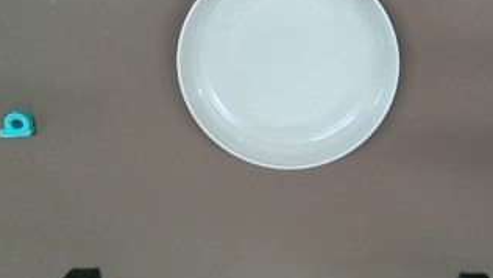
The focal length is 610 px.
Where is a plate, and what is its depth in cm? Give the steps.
Pixel: (287, 64)
Edge pixels: (177, 62), (398, 62)
Size in the image = 398 - 177 = 221 px
True size ≈ 19.9 cm
Distance = focal length · true size / size in the image = 610 · 19.9 / 221 = 54.9 cm
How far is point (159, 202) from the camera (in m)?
0.605
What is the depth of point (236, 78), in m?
0.564
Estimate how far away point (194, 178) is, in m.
0.598
